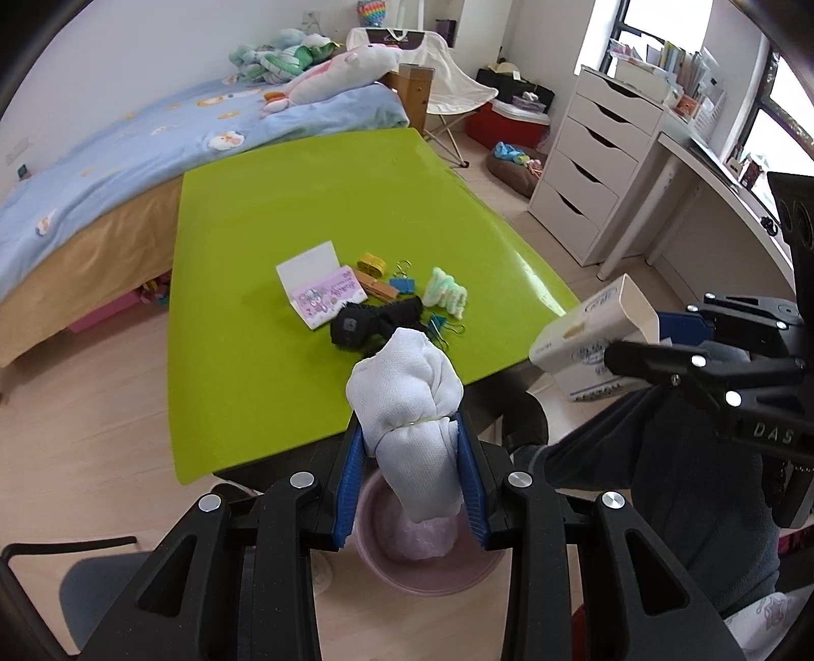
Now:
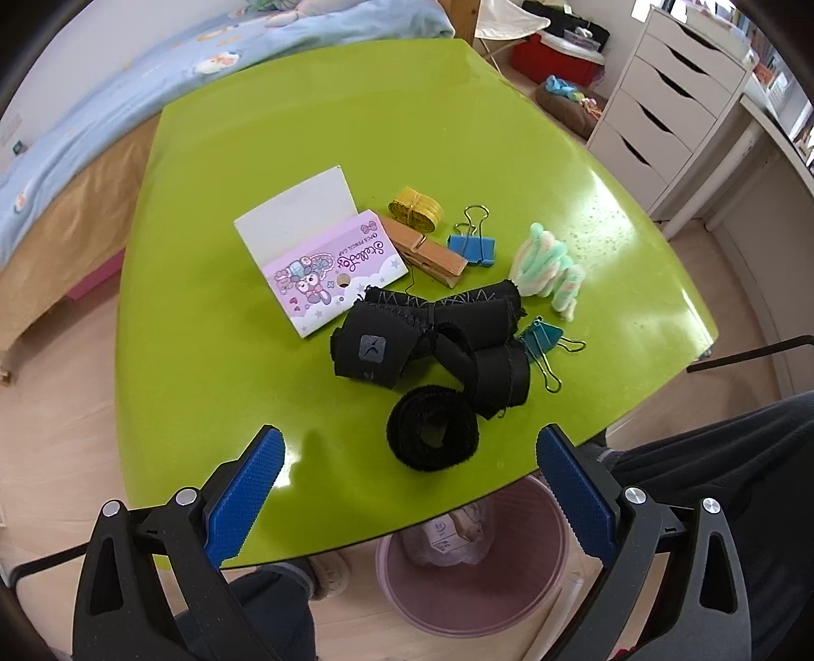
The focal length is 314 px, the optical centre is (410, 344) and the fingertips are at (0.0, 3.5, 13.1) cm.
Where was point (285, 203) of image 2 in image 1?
[302, 260]
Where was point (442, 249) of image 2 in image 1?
[386, 285]
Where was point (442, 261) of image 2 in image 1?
[385, 291]
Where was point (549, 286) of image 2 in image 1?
[443, 299]
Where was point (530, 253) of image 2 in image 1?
[432, 283]
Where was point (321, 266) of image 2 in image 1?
[322, 292]
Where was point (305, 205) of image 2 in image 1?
[313, 261]
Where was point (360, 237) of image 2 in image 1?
[342, 279]
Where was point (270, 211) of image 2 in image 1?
[294, 263]
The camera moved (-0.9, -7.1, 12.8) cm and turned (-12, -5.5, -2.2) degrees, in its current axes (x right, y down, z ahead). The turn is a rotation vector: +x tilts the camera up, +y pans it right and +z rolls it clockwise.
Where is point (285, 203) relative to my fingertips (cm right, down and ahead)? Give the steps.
In image 1: (302, 260)
Lens distortion: too large to triangulate
Depth ≈ 14.0 cm
Right of the camera ≈ -6.5 cm
Down from the camera ≈ -7.2 cm
Offset = (right, down, depth) − fingertips = (-6.5, -7.2, 14.0) − (0.0, 3.5, 13.1) = (-6.5, -10.7, 0.9) cm
Would the fingertips close on that exact spot? no
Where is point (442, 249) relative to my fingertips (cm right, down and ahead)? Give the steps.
In image 1: (386, 285)
Lens distortion: small
Corrected for the turn = (386, 285) rotated by (12, 5.5, 2.2) degrees = (419, 213)
Disparity in y = 213 − 249 = -36 px
Pixels from centre = 213 − 344 = -131 px
Depth = (focal length × move down − pixels from centre × move ahead) ÷ disparity = (314 × (-7.1) − (-131) × 12.8) ÷ (-36) = (-2229.4 − (-1676.8)) ÷ (-36) = -552.6 ÷ (-36) = 15.4 cm
Right of the camera ≈ 1.6 cm
Down from the camera ≈ -4.8 cm
Offset = (right, down, depth) − fingertips = (1.6, -4.8, 15.4) − (0.0, 3.5, 13.1) = (1.6, -8.3, 2.3) cm
Would the fingertips close on that exact spot? no
